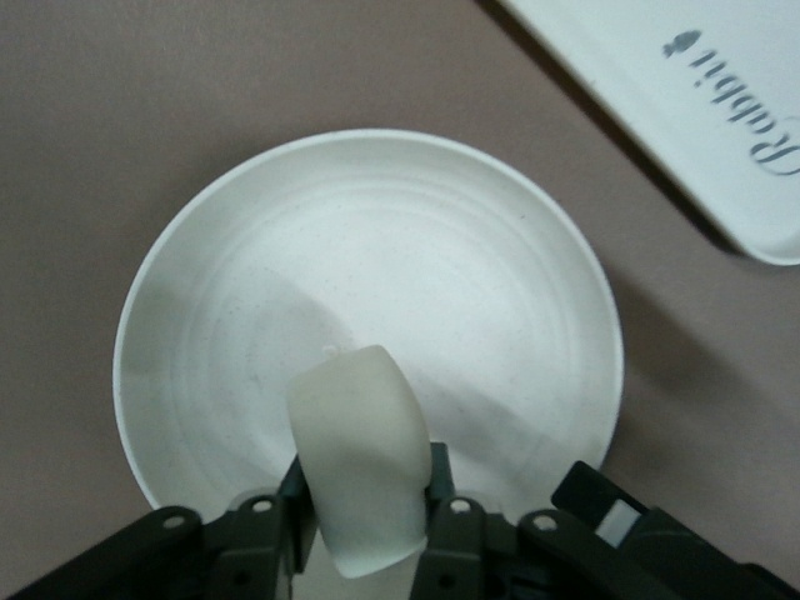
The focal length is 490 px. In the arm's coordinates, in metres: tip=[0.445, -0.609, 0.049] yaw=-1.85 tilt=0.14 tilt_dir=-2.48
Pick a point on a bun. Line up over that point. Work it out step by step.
Bun: at (360, 469)
Where the gripper would land: (373, 488)
Gap right in the image ≈ -0.005 m
Gap up in the image ≈ 0.024 m
Image right, in the arm's axes = (cos(yaw), sin(yaw)) = (cos(-1.85), sin(-1.85)) = (-0.276, -0.961)
Image up, in the arm's axes = (-sin(yaw), cos(yaw)) = (0.961, -0.276)
Move = gap right · image right + gap up · image up = -0.005 · (-0.276, -0.961) + 0.024 · (0.961, -0.276) = (0.024, -0.002) m
New position = tip + move = (0.445, -0.609) + (0.024, -0.002) = (0.469, -0.611) m
Distance to move = √(0.024² + (-0.002)²) = 0.024 m
Lined up to begin with (within 0.02 m)? 0.024 ≥ 0.02, so no
